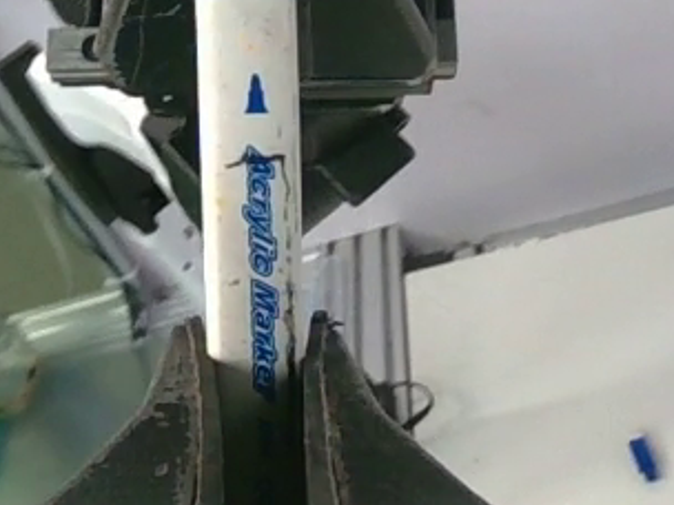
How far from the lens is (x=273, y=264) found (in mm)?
118

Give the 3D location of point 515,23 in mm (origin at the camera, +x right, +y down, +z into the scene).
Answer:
(157, -204, 853)

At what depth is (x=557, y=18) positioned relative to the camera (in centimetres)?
84.8

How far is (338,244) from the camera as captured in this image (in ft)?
3.38

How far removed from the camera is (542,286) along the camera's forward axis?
0.89 m

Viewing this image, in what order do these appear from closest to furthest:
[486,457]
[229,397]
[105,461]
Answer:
[105,461]
[229,397]
[486,457]

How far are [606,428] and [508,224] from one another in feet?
1.00

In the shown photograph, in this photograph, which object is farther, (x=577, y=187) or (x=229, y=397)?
(x=577, y=187)

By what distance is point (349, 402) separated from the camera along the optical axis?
108 mm

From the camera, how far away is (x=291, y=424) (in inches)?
3.95

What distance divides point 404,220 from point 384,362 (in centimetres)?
19.0

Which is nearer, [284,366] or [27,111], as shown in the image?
[284,366]

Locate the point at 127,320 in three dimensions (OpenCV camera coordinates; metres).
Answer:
(-0.237, 0.076, 1.065)

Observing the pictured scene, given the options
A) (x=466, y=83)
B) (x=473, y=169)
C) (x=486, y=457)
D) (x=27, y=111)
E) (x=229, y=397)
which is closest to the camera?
(x=229, y=397)

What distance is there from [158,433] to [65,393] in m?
0.98

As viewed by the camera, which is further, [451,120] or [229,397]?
[451,120]

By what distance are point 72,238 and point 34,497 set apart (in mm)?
307

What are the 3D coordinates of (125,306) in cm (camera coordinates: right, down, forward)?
(-24.2, 6.1, 107.8)

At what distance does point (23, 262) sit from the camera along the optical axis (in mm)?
1133

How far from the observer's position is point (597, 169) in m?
0.96

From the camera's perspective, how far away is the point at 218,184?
116mm

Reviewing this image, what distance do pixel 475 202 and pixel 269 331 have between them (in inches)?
35.22

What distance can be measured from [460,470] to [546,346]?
0.448 feet
